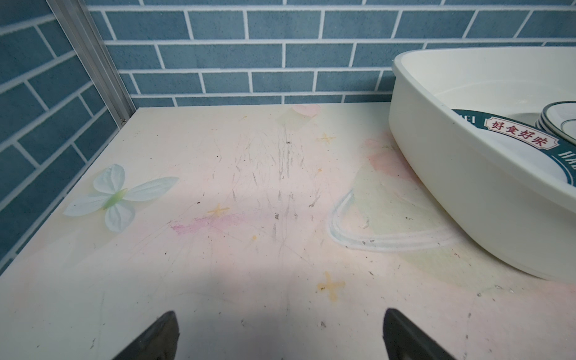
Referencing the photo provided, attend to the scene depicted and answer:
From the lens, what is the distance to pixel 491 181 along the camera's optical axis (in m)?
0.161

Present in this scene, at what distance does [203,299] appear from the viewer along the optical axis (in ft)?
0.532

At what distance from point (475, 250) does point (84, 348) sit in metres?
0.333

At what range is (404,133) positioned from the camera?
0.269m

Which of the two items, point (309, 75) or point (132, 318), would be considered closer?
point (132, 318)

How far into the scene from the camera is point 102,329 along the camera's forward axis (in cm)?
14.6

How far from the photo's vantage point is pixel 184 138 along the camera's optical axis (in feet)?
1.074

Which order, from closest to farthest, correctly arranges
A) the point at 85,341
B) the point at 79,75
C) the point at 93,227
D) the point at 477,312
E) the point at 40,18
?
the point at 85,341, the point at 477,312, the point at 93,227, the point at 40,18, the point at 79,75

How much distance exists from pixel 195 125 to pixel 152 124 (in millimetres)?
74

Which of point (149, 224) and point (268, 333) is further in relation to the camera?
point (149, 224)

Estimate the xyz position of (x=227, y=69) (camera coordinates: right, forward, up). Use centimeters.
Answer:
(-11.4, 39.8, 19.0)

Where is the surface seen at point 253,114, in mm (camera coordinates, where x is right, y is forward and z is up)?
(-63, 382, 108)

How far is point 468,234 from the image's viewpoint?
0.651ft

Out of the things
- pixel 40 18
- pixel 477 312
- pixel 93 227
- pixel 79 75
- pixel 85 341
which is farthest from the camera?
pixel 79 75

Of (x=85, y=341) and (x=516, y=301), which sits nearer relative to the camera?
(x=85, y=341)

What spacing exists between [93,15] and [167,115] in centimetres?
16.6

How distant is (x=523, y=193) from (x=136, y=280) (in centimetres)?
29.7

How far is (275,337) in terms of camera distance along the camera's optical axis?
0.146 meters

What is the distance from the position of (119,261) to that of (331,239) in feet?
0.656

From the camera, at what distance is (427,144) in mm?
222

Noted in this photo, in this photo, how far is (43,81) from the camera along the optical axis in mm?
286

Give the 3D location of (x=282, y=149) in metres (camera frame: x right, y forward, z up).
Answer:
(-0.009, 0.310, 0.040)

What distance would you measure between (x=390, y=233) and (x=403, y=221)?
0.079ft
